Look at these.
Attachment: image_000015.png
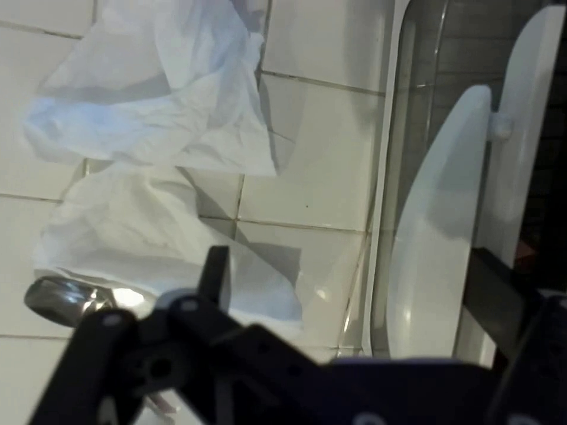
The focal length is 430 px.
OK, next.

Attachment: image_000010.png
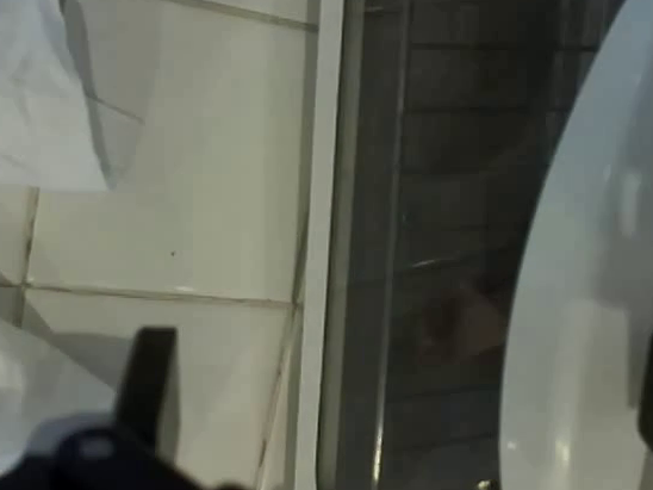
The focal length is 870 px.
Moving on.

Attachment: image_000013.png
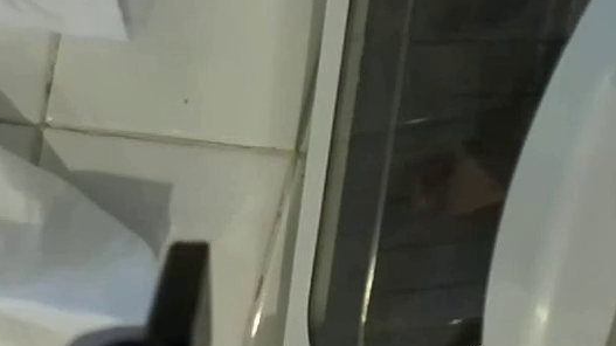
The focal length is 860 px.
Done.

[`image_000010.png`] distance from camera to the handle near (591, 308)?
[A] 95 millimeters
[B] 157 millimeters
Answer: B
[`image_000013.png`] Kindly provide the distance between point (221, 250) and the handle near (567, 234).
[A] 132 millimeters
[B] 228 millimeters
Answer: B
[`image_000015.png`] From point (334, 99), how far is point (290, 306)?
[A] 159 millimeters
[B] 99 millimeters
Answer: A
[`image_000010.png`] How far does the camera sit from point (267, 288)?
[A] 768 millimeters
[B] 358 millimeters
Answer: B
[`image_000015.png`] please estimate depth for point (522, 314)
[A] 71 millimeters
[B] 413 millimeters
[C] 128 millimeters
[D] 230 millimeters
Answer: C
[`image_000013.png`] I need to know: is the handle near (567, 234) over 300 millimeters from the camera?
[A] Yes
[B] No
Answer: B
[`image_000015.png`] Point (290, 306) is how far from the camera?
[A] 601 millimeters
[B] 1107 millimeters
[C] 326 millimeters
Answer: C
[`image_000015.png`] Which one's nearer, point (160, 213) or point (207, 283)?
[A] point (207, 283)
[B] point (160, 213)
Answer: A
